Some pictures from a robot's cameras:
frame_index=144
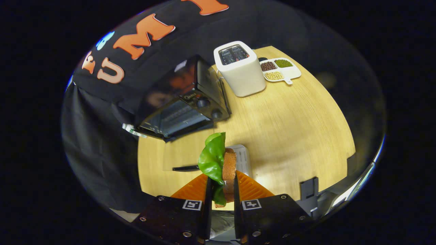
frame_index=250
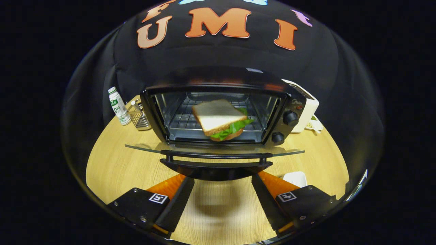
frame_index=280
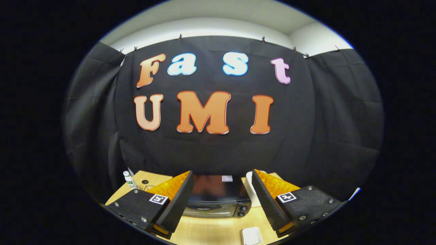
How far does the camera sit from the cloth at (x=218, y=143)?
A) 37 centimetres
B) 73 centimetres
B
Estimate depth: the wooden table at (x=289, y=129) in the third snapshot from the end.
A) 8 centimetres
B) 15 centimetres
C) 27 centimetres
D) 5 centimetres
C
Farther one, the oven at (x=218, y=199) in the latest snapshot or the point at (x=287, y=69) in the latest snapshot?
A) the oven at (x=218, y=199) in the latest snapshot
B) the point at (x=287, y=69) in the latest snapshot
B
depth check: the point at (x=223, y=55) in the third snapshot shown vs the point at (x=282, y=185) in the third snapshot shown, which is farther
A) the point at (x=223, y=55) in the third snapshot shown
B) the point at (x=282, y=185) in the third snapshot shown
A
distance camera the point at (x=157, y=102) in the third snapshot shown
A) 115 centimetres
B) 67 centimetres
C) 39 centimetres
B
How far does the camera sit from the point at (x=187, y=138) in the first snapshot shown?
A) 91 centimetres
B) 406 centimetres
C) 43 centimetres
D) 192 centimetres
C
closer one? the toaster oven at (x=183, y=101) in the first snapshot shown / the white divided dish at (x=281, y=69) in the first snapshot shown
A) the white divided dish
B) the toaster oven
B
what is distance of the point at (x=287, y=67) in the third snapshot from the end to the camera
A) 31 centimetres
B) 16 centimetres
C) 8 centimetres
A
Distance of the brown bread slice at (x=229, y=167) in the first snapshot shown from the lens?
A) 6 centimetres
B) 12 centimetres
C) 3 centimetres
B
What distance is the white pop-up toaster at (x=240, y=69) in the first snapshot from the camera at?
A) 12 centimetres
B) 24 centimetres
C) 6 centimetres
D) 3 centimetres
B
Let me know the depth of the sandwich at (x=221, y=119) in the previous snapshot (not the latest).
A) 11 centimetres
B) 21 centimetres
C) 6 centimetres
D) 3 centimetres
B
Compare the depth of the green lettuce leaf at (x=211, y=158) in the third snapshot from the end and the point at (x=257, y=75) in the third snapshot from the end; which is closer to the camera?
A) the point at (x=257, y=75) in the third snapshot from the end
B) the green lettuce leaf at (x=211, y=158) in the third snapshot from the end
B
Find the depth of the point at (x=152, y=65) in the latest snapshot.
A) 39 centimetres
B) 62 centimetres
B
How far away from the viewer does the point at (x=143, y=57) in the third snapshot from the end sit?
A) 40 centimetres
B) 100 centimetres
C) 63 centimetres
A
